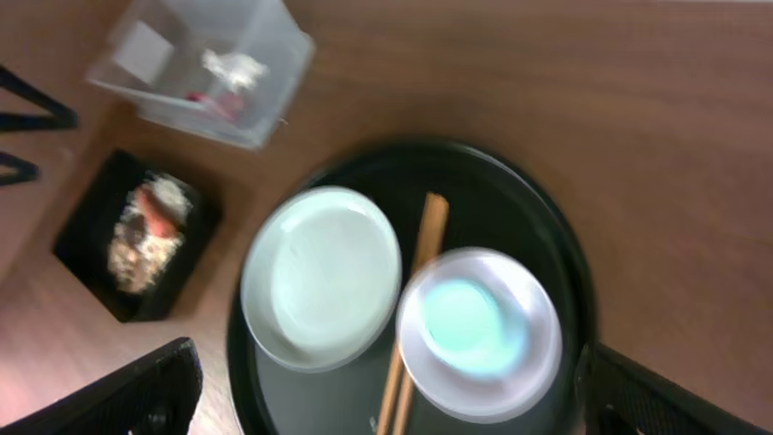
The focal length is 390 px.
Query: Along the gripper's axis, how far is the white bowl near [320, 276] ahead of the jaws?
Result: approximately 28.7 centimetres
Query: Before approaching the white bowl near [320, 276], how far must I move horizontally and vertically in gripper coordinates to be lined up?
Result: left 7.0 centimetres; down 16.4 centimetres
